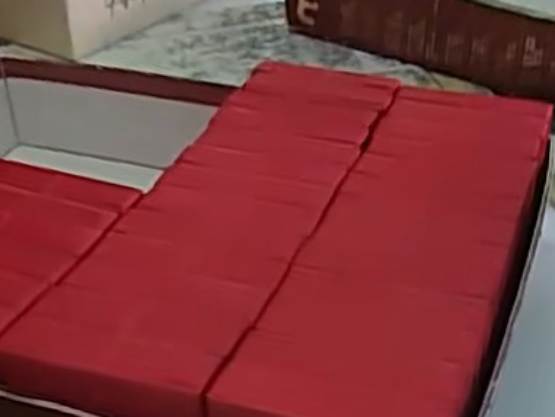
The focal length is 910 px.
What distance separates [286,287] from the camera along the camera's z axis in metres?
0.394

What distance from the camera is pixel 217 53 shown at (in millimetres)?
869

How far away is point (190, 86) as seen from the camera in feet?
2.097

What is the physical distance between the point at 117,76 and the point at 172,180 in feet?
0.668

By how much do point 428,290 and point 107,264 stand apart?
144 millimetres

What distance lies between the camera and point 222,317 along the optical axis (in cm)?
37.9

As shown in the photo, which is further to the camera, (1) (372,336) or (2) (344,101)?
(2) (344,101)

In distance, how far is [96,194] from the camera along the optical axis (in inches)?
18.21

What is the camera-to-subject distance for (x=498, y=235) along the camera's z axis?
1.358 ft

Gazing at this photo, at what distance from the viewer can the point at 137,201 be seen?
17.84 inches

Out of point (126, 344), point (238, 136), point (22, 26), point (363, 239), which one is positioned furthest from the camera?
point (22, 26)

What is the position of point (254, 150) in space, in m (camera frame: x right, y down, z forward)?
(-0.012, -0.030, 0.495)

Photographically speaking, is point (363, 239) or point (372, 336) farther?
point (363, 239)

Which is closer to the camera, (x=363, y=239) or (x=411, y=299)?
(x=411, y=299)

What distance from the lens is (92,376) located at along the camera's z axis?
35.5cm

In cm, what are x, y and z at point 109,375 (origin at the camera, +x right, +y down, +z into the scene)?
(-6.5, 6.5, 35.3)

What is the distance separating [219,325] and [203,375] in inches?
1.24

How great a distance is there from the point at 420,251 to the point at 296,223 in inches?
2.39

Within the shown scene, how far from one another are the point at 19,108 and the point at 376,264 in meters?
0.383

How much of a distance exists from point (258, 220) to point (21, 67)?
0.317m

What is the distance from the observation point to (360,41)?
0.851 m

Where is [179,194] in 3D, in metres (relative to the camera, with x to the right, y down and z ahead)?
(-0.049, -0.006, 0.465)

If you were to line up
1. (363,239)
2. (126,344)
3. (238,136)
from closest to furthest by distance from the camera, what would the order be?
1. (126,344)
2. (363,239)
3. (238,136)
